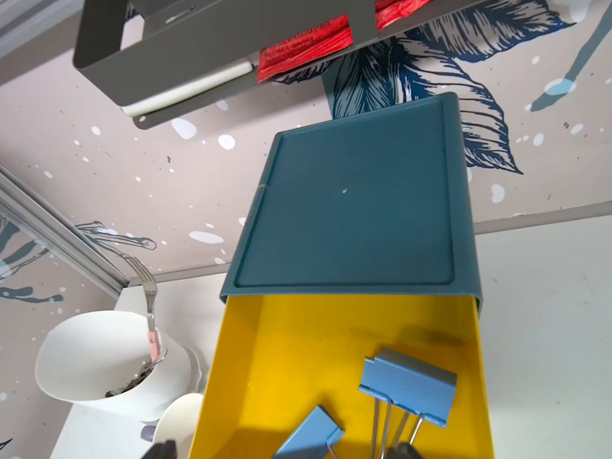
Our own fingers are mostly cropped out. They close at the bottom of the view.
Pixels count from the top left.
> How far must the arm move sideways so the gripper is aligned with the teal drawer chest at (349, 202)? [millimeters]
It comes to 58 mm to the right.
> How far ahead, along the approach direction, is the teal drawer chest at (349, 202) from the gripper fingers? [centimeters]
20.4 cm ahead.
